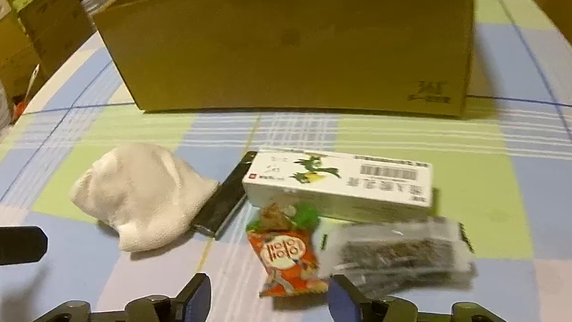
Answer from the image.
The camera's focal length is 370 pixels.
If a claw at its widest opening fit the white cloth at [145, 192] with no room to spare, could it pick up the cardboard box at [330, 16]?
[A] yes [B] no
Answer:
B
Is the white cloth at [145, 192] more likely than the cardboard box at [330, 16] to fit entirely within the robot hand?
[A] yes [B] no
Answer:
A
